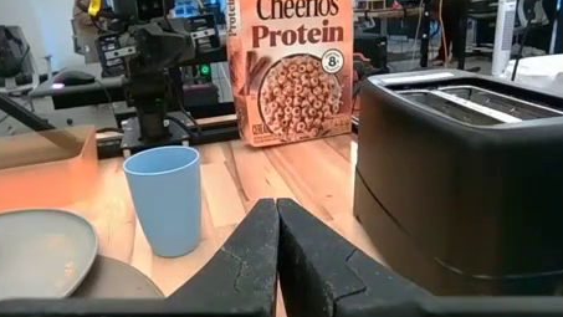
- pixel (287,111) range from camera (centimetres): 71.5
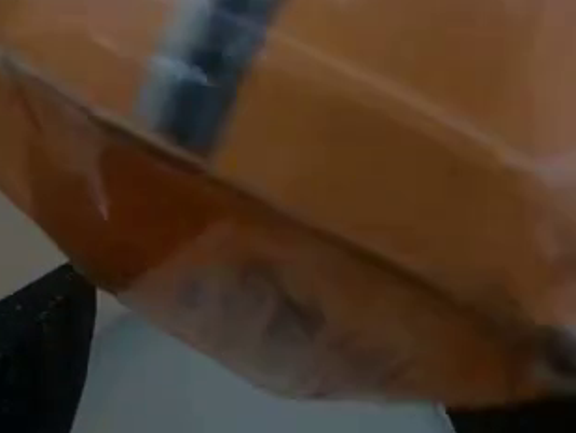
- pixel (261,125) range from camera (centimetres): 6.2
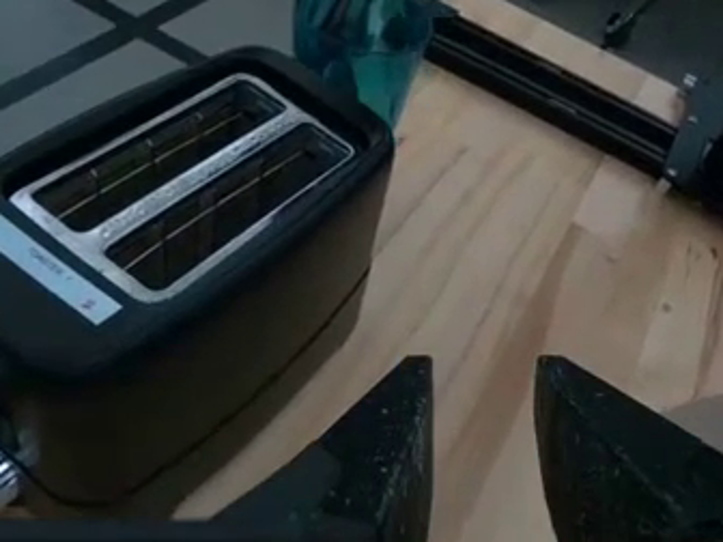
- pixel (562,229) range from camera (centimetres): 58.8
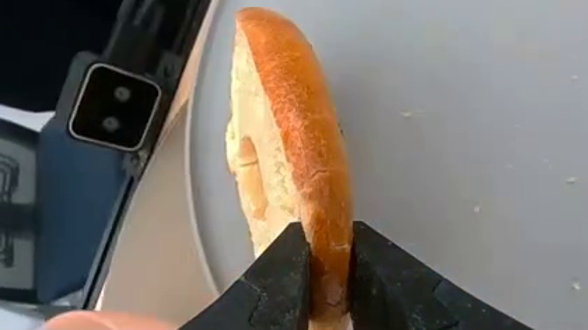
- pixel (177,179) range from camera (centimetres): 24.6
